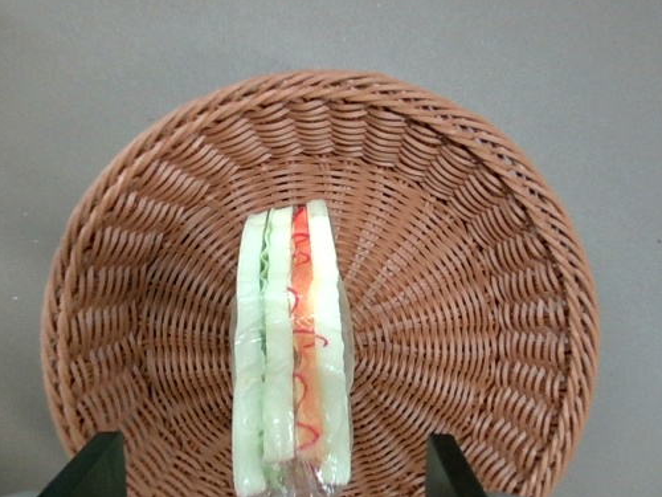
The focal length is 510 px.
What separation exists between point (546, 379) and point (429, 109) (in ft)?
0.52

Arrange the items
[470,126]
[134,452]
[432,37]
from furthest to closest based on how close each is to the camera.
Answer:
1. [432,37]
2. [134,452]
3. [470,126]

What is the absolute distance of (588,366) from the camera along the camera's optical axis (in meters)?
0.27

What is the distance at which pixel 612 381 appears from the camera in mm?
331

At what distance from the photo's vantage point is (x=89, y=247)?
0.26 meters

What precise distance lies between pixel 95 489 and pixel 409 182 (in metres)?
0.23

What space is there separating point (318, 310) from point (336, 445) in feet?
0.20

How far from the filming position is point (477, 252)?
0.31m

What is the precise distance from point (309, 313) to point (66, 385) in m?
0.14

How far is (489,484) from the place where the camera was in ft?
0.95

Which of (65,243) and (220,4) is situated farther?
(220,4)

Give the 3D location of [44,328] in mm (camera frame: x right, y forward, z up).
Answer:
(-150, 262, -42)

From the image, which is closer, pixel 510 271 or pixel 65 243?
pixel 65 243

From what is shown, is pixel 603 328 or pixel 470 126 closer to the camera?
pixel 470 126

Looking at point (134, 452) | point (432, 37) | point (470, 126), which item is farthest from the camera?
point (432, 37)

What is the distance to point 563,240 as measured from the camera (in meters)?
0.26

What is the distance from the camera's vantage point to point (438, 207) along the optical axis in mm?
305

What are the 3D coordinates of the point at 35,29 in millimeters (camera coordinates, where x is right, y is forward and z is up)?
(-173, 301, 127)

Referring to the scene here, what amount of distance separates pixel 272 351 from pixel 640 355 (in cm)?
25.2

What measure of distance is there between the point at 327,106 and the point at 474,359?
0.17 meters

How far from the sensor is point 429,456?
0.14 metres

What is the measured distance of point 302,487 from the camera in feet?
0.64

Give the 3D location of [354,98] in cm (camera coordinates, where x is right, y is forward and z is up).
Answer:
(1.1, 25.4, 7.2)
